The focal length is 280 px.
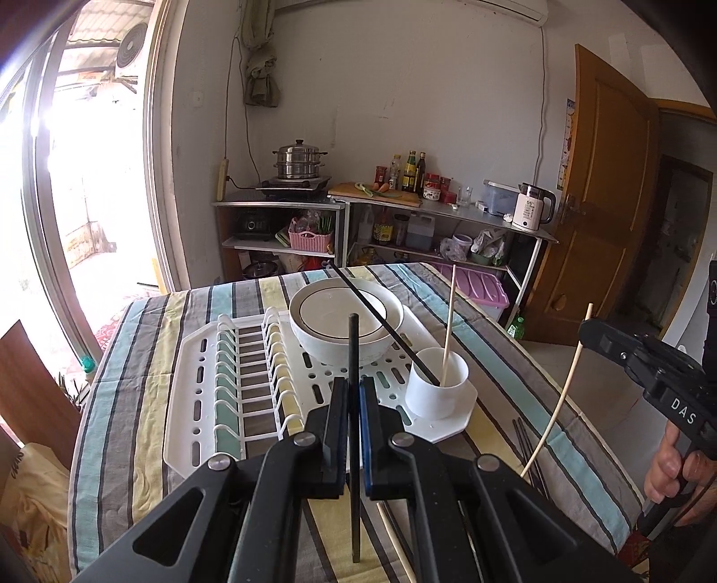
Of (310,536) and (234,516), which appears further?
(310,536)

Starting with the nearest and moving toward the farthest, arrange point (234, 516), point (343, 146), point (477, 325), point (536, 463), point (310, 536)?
1. point (234, 516)
2. point (310, 536)
3. point (536, 463)
4. point (477, 325)
5. point (343, 146)

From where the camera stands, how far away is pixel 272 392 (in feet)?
1.084

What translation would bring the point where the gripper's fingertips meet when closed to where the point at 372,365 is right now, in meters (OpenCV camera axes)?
(0.024, 0.039, 0.258)

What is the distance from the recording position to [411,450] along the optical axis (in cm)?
7.3

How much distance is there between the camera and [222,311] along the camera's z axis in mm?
468

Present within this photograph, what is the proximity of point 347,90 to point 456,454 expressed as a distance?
1.804 meters

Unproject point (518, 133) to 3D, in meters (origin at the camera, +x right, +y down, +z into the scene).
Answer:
(1.001, -1.105, 1.194)

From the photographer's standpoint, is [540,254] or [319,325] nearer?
[319,325]

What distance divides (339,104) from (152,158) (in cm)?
110.6

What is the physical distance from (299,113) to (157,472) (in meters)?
1.836

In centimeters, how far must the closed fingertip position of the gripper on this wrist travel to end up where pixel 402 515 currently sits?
19.4

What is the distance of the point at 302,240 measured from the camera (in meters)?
1.360

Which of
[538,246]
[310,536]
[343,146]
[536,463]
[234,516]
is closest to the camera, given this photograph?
[234,516]

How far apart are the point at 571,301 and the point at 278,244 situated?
1843 mm

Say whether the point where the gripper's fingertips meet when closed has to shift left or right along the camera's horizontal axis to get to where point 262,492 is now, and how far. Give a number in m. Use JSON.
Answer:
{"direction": "left", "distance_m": 0.022}

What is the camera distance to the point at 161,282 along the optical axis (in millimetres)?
1258

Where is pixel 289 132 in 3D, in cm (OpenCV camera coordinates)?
(-41.5, -114.9, 143.3)

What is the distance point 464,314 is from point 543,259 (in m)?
1.169

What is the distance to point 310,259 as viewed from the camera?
1.621 meters

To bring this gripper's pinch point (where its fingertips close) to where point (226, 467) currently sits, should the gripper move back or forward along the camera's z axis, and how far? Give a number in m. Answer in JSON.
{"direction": "back", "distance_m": 0.068}

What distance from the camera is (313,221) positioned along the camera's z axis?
4.440 feet

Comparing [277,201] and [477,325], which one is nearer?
[477,325]

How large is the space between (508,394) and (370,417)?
1.183 feet

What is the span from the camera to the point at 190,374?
0.334 meters

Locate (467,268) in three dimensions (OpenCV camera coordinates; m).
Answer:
(0.697, -0.281, 1.597)

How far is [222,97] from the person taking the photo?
39.03 inches
